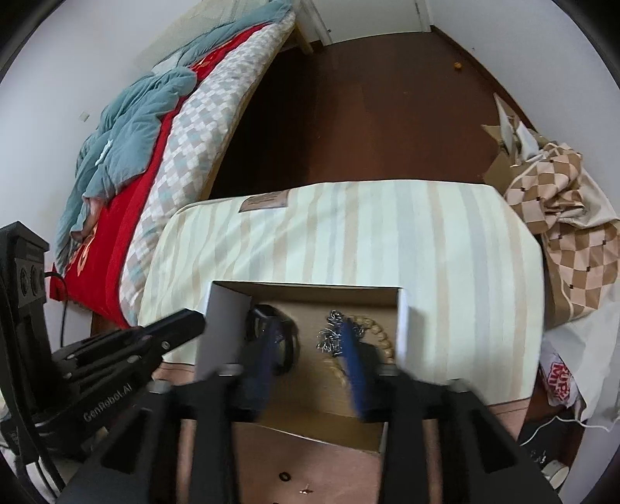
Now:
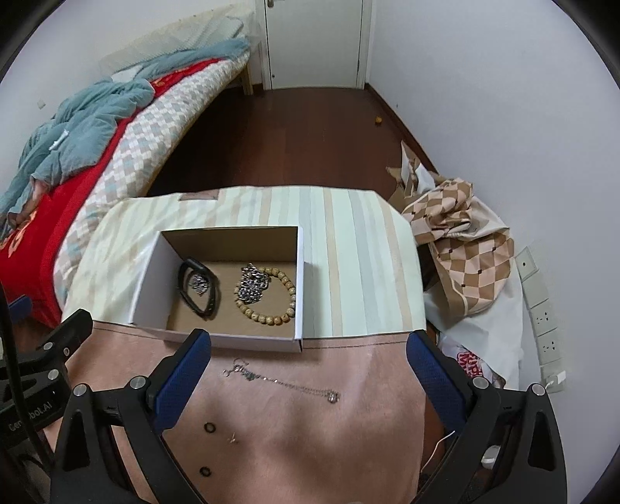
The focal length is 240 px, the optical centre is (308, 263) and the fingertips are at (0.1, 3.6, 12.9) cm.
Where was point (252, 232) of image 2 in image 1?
[340, 290]
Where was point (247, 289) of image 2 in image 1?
[333, 345]
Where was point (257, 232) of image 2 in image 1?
[347, 291]
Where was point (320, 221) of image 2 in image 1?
[427, 242]
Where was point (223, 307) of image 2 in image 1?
[303, 357]
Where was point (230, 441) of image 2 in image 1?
[303, 489]
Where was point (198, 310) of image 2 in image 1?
[273, 364]
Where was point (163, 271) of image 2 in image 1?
[227, 320]
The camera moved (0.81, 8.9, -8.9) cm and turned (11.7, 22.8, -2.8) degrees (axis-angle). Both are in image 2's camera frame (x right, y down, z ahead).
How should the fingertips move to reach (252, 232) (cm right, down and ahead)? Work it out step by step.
Same point in image 1: (340, 290)
Lens distortion: small
Without the rotation = (340, 290) rotated by (-11.7, -22.8, 2.8) degrees = (239, 343)
Disparity in y = 343 − 232 = 111 px
Pixels from centre = 343 − 263 = 80 px
Depth = (focal length × move down − pixels from centre × move ahead) / disparity = (240 × 8.9 − 80 × (-8.9)) / 111 = (2136 − (-712)) / 111 = 2848 / 111 = 25.7 cm
Right of the camera ≈ -6.2 cm
Down from the camera ≈ -3.5 cm
From the fingertips = (right, down, depth) − fingertips = (-6.2, -3.5, 25.7) − (0.1, 3.6, 12.9) = (-6.3, -7.1, 12.8) cm
Would closing now pinch that exact spot? no
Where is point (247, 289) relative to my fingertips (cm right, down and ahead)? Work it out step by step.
Same point in image 1: (333, 345)
Lens distortion: small
Without the rotation = (333, 345) rotated by (-11.7, -22.8, 2.8) degrees = (226, 409)
Disparity in y = 409 − 289 = 120 px
Pixels from centre = 409 − 263 = 146 px
Depth = (focal length × move down − pixels from centre × move ahead) / disparity = (240 × 8.9 − 146 × (-8.9)) / 120 = (2136 − (-1299.4)) / 120 = 3435.4 / 120 = 28.6 cm
Right of the camera = (x − centre x) × depth / focal length = (247 − 308) × 28.6 / 240 = -7.3 cm
Down from the camera = (y − centre y) × depth / focal length = (289 − 263) × 28.6 / 240 = 3.1 cm
From the fingertips = (right, down, depth) − fingertips = (-7.3, 3.1, 28.6) − (0.1, 3.6, 12.9) = (-7.4, -0.5, 15.7) cm
Would closing now pinch that exact spot? no
